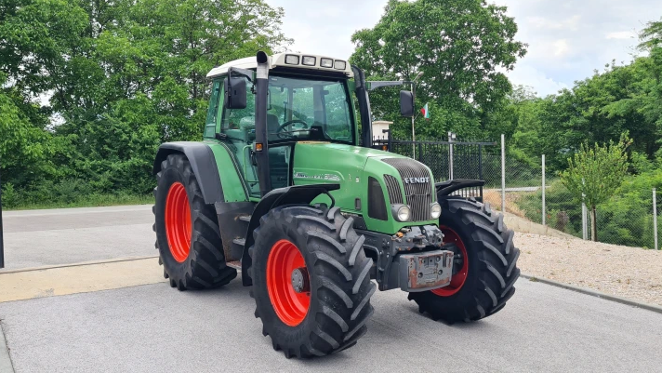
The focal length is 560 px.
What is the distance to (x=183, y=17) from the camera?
24715 mm

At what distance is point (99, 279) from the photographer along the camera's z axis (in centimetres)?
756

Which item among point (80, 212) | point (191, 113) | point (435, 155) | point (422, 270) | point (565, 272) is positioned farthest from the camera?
point (191, 113)

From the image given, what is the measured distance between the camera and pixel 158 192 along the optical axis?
7.45 meters

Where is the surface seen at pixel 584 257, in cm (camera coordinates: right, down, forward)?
(455, 127, 1004)

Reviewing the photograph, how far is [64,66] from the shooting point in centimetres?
2218

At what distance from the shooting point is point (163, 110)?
78.4 ft

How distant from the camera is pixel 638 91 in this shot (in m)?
31.6

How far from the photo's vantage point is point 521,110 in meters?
50.6

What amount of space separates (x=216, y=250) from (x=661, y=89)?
25.0 meters

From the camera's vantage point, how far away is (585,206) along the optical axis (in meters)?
14.7

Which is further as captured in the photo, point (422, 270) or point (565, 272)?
point (565, 272)

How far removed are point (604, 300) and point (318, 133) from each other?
413 cm

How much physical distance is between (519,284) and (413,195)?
3546 mm

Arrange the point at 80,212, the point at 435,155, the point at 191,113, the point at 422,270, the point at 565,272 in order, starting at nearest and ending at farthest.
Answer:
the point at 422,270 → the point at 565,272 → the point at 435,155 → the point at 80,212 → the point at 191,113

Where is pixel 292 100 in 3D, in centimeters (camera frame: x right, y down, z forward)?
(-41, -91, 594)

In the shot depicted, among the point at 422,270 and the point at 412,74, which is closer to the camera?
the point at 422,270

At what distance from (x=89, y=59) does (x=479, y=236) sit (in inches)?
854

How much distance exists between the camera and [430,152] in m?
13.2

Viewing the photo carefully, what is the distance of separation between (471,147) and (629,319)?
746cm

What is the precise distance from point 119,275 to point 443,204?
4.72 metres

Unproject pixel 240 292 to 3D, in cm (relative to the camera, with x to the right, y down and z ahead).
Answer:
(-111, 130, 683)
